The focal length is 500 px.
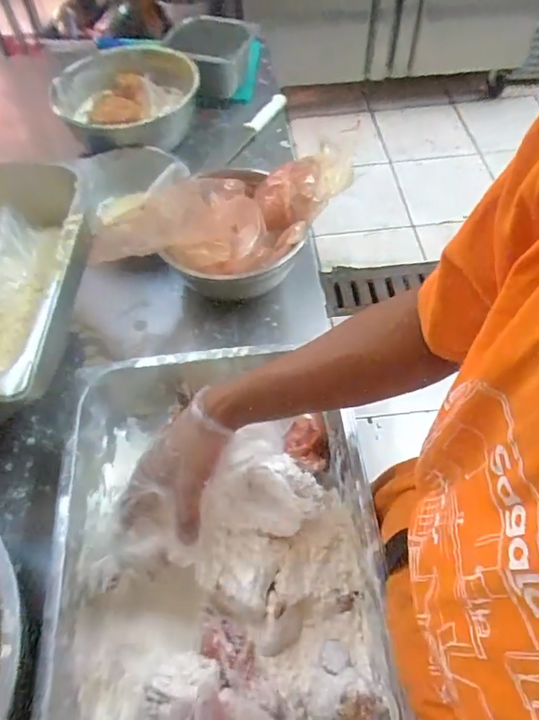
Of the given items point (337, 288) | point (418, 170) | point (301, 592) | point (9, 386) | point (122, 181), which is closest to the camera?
point (9, 386)

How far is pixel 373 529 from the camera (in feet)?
1.655

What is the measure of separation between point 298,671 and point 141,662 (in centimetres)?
16.9

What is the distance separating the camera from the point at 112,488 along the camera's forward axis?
2.041ft

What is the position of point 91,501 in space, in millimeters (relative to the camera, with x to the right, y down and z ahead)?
(-211, 167, 596)

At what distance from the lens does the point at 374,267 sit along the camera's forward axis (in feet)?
6.422

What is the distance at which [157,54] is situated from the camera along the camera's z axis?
1032mm

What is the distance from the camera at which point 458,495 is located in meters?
0.298

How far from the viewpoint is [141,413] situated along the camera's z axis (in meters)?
0.678

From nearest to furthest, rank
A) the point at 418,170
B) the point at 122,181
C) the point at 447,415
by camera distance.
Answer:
the point at 447,415 < the point at 122,181 < the point at 418,170

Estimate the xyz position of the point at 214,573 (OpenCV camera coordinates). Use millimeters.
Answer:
(-53, 208, 491)

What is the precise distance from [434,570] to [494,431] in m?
0.112

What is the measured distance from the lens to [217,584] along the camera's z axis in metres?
0.490

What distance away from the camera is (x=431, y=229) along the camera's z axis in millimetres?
2003

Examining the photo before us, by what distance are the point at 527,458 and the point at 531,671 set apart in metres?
0.103

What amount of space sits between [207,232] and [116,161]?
1.089ft

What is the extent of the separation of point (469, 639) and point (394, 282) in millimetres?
1663

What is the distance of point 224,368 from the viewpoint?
0.644 metres

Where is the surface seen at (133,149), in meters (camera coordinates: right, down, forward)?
(-0.246, -0.380, 0.911)

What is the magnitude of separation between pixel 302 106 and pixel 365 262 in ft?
2.978

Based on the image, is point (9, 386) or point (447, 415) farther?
point (9, 386)

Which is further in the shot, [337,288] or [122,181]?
[337,288]

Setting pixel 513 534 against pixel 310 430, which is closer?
pixel 513 534
